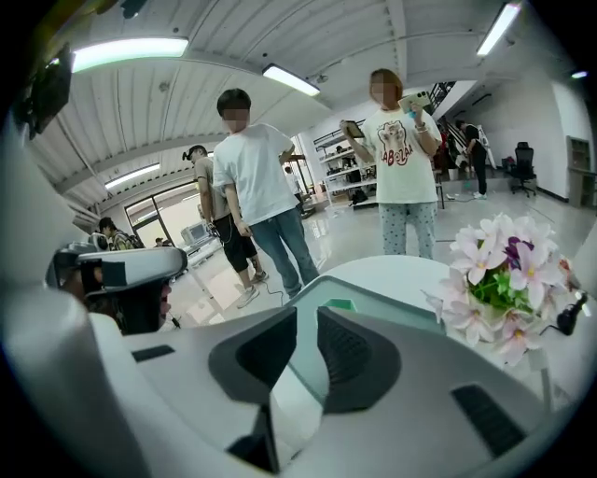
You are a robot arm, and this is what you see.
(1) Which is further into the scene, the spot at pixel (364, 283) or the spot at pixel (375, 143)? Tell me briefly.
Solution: The spot at pixel (375, 143) lies farther out.
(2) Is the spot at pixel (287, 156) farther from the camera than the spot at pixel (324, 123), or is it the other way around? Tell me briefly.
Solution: It's the spot at pixel (324, 123).
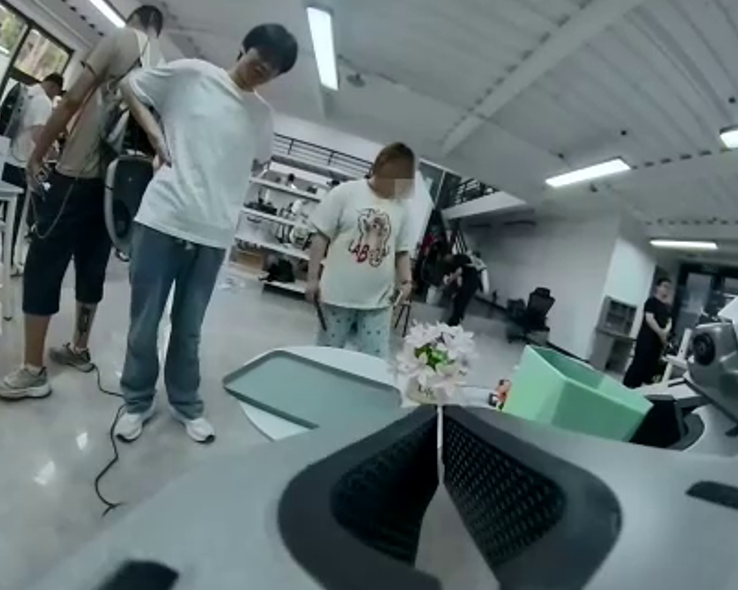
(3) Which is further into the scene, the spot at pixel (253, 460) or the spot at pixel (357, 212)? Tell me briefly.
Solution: The spot at pixel (357, 212) lies farther out.
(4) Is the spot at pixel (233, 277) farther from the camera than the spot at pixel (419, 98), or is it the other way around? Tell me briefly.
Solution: It's the spot at pixel (233, 277).
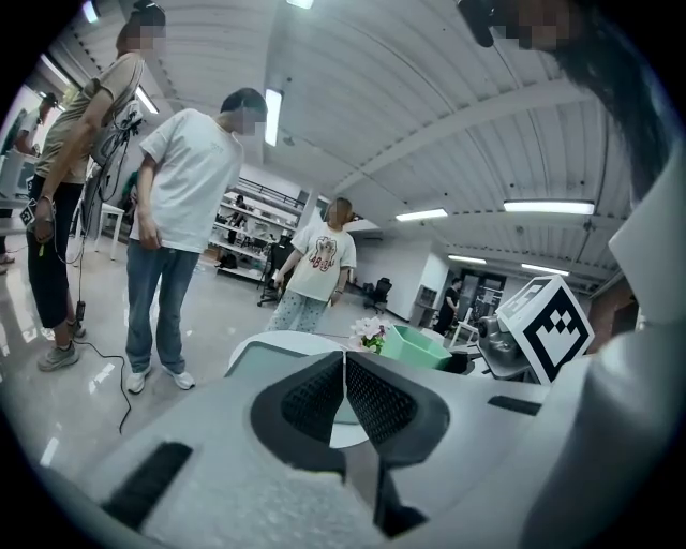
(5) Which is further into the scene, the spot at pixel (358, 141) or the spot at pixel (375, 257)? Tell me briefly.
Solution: The spot at pixel (375, 257) lies farther out.
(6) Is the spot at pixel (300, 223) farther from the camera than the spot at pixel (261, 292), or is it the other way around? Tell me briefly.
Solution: It's the spot at pixel (300, 223).
